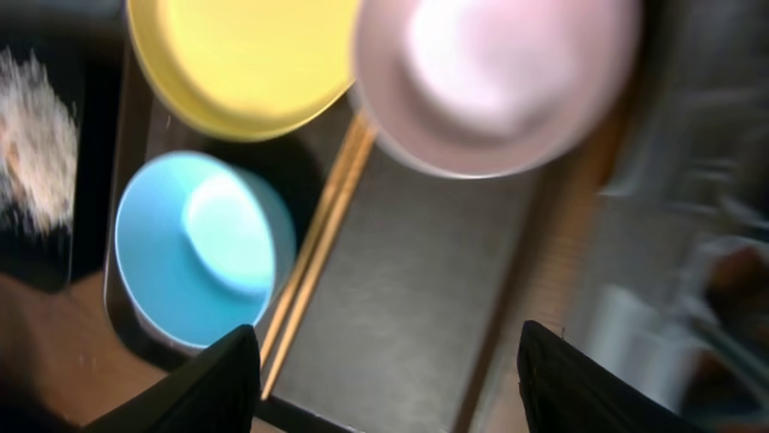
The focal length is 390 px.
1. Toward which side of the frame must the dark brown serving tray seen at <377, 373> be moved to get to the yellow plate seen at <244, 59>? Say left or right.
left
2. Horizontally in the image, is the dark brown serving tray seen at <377, 373> on the left or the right of the light blue bowl seen at <204, 229>?
right
3. Quick one: in the image, is the dark brown serving tray seen at <377, 373> down or up from the yellow plate seen at <244, 59>?
down
4. What vertical direction in the picture is the dark brown serving tray seen at <377, 373> from the light blue bowl seen at <204, 229>, up or down?
down
